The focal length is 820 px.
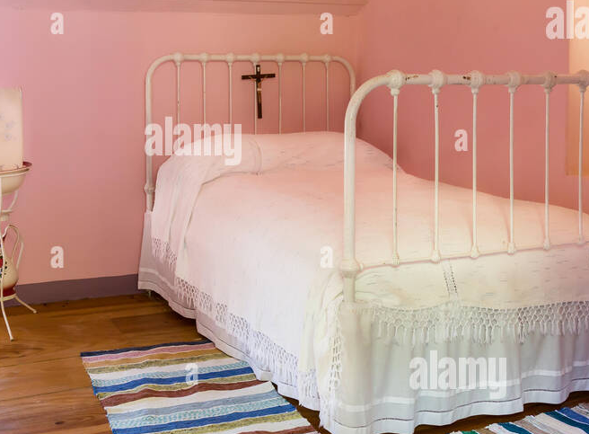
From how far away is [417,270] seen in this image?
2585 mm

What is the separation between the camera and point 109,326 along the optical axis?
3.71 meters

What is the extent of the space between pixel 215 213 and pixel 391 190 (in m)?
0.74

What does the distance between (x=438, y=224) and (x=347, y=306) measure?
1.71 feet

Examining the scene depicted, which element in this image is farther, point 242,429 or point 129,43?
point 129,43

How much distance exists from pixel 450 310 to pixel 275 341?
0.59 m

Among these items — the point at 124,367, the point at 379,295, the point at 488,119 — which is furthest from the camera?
the point at 488,119

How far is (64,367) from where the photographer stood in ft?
10.4

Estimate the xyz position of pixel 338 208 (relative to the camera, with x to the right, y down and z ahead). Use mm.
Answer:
(153, -30, 2993)

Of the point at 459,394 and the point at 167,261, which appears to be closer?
the point at 459,394

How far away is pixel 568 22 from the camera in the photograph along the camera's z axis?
3.47 m

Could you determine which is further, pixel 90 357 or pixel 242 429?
pixel 90 357

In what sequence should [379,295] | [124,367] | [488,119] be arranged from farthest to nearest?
[488,119]
[124,367]
[379,295]

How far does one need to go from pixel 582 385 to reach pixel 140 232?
2283 mm

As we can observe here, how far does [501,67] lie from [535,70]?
198 mm

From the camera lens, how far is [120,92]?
4.14 metres

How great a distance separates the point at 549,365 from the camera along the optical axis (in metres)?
2.87

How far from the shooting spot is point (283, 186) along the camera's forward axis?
350cm

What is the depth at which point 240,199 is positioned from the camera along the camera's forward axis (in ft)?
11.0

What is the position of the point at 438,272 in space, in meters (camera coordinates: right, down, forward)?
(0.44, 0.17, 2.62)

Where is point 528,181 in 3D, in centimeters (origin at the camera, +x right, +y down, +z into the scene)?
(102, -16, 374)

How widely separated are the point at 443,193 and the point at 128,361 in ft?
4.70

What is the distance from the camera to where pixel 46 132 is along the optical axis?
397 cm
